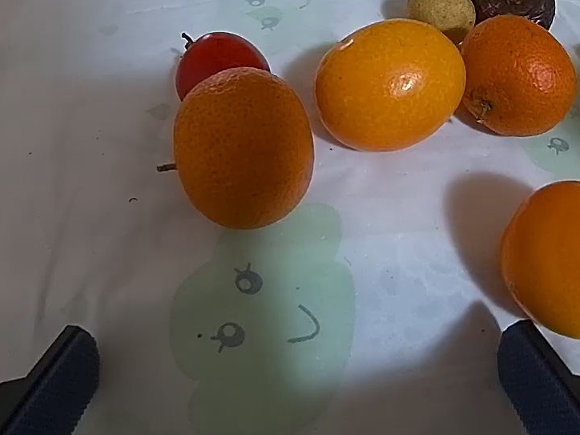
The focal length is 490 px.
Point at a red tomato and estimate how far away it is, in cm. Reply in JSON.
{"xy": [220, 51], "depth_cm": 14.0}
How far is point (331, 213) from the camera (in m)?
0.136
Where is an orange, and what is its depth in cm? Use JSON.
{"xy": [576, 258], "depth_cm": 9.6}
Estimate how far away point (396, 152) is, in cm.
14.8
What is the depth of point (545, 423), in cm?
8.1
